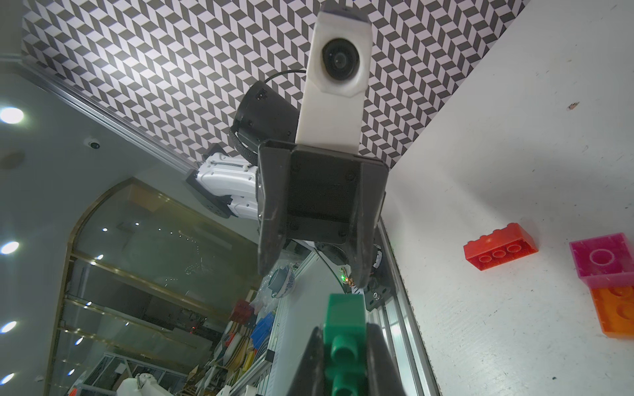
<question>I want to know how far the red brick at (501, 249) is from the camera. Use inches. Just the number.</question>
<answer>9.5</answer>
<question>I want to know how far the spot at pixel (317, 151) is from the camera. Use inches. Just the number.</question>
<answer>6.0</answer>
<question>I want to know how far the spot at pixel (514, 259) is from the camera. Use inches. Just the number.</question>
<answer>9.4</answer>
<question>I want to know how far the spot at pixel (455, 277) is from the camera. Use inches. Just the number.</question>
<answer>11.2</answer>
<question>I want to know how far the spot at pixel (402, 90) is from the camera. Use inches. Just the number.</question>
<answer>22.7</answer>
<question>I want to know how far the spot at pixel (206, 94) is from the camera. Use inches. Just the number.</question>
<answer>22.0</answer>
